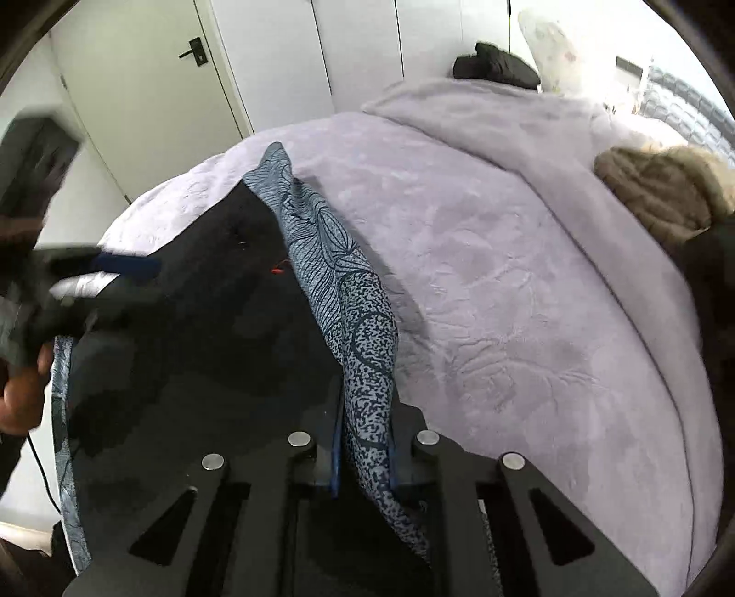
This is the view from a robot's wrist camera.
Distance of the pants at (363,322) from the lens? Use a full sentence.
The estimated depth of the pants at (363,322) from the camera is 11.4 cm.

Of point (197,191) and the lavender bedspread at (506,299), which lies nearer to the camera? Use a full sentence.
In the comparison between point (197,191) and the lavender bedspread at (506,299), the closer to the camera is the lavender bedspread at (506,299).

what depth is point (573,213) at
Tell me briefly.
Point (573,213) sits 17.7 cm from the camera.

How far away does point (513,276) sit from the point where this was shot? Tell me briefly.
The z-distance from the camera to point (513,276) is 15.2 cm.

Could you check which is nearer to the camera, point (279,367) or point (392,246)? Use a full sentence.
Comparing point (279,367) and point (392,246), the smaller distance from the camera belongs to point (279,367).

